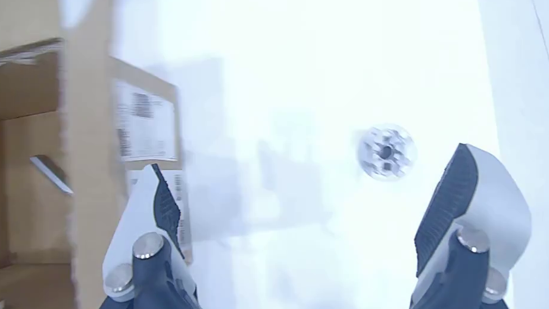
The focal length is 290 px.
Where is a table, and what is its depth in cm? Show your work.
Pixel: (314, 59)
Edge pixels: (186, 173), (495, 118)
Size in pixels = √((495 - 186)² + (173 - 118)²) = 314 px
Actual size ≈ 39.0 cm
Distance from the camera = focal length × actual size / size in pixels = 290 × 39.0 / 314 = 36.0 cm
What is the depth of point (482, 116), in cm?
33.5
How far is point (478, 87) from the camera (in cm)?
33.8
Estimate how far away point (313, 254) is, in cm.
35.6
